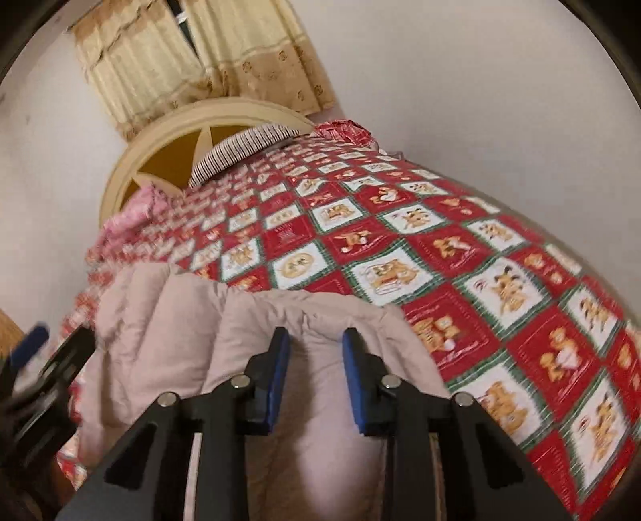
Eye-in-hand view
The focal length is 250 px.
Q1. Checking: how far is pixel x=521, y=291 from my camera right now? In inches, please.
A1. 7.6

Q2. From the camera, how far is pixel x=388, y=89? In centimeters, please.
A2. 133.5

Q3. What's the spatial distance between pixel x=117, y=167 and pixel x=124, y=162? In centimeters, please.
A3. 6.8

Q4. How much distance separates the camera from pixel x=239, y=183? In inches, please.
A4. 36.2

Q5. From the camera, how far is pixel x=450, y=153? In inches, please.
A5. 46.5

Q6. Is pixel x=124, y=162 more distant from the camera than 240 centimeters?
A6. nope

